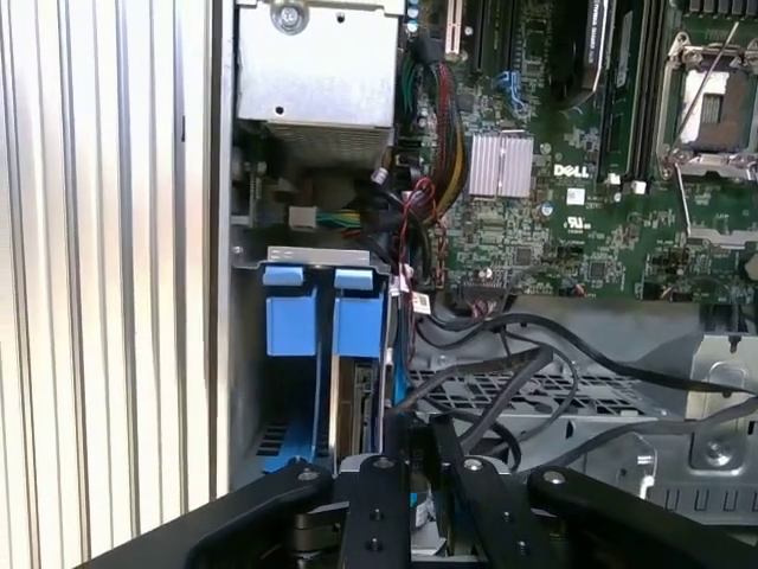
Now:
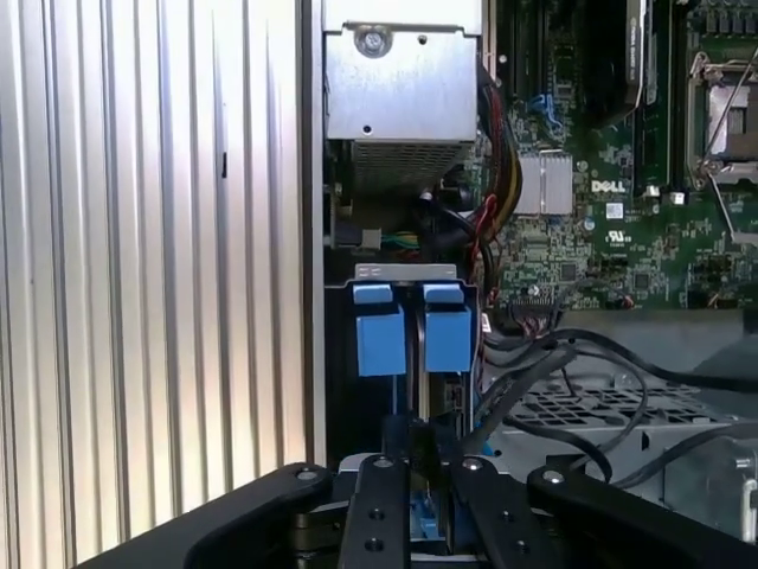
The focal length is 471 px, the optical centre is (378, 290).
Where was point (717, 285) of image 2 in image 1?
[673, 277]
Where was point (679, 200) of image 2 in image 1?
[640, 190]
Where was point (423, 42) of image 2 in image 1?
[341, 19]
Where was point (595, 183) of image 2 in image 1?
[557, 166]
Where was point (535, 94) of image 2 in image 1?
[501, 70]
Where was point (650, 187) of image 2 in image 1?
[612, 175]
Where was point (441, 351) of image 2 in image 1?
[350, 336]
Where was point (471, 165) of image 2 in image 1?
[431, 141]
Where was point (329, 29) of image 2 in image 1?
[243, 2]
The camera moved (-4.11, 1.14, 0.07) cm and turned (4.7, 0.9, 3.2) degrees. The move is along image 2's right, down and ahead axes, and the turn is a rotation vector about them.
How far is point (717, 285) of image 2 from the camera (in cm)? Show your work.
In image 1: (673, 277)
Lens distortion: small
Corrected for the turn = (673, 277) rotated by (-4.7, -0.9, -3.2) degrees = (663, 299)
Disparity in x = 663 - 717 = -54 px
Pixels from centre = 663 - 378 = 285 px
Depth = (focal length * move right - pixels from centre * move ahead) / disparity = (471 * (-4.11) - 285 * 0.07) / (-54) = (-1935.81 - 19.95) / (-54) = -1955.76 / (-54) = 36.2 cm
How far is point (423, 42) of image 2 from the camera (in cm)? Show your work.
In image 1: (341, 19)
Lens distortion: small
Corrected for the turn = (341, 19) rotated by (-4.7, -0.9, -3.2) degrees = (322, 70)
Disparity in x = 322 - 423 = -101 px
Pixels from centre = 322 - 378 = -56 px
Depth = (focal length * move right - pixels from centre * move ahead) / disparity = (471 * (-4.11) - (-56) * 0.07) / (-101) = (-1935.81 - (-3.92)) / (-101) = -1931.89 / (-101) = 19.1 cm
